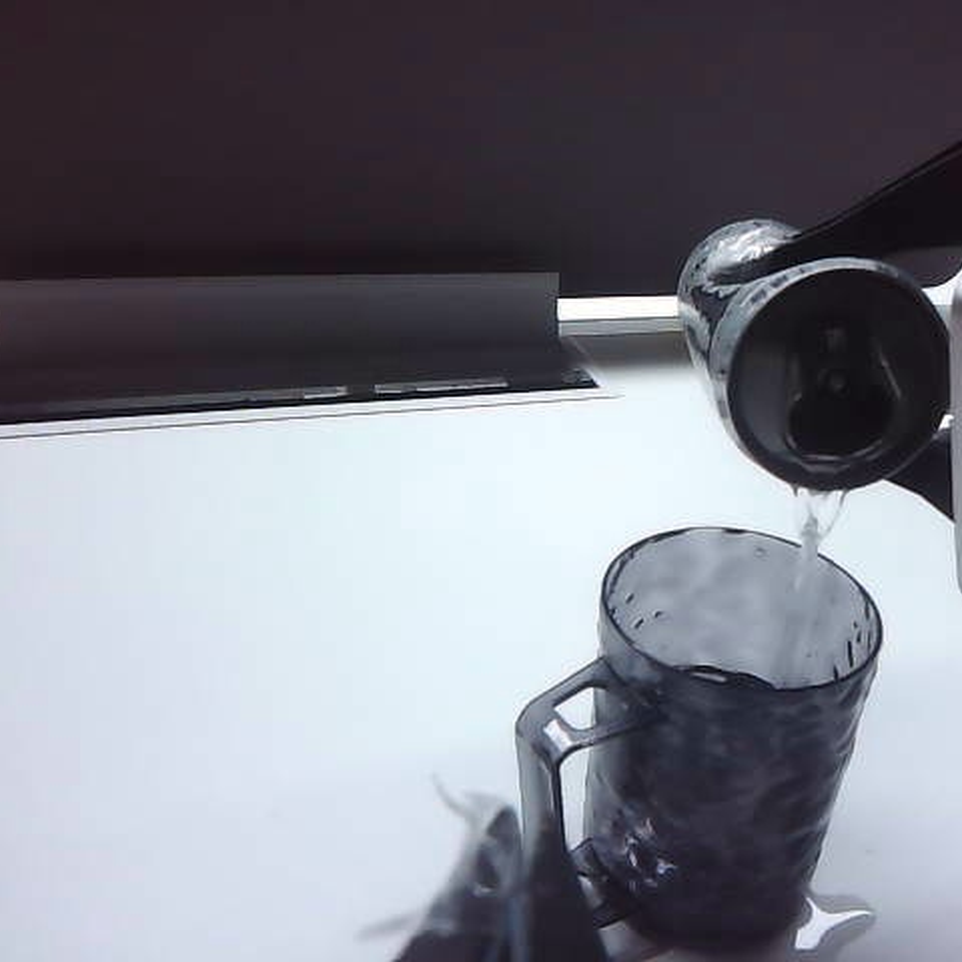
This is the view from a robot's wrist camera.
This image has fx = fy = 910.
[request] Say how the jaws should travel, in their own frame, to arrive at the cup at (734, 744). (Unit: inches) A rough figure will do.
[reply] right by 2 in, down by 3 in, forward by 4 in
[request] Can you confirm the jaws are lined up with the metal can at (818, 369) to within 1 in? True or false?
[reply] false
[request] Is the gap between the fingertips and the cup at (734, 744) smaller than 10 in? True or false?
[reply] true
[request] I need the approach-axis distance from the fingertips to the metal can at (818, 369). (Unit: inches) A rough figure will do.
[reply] 5 in
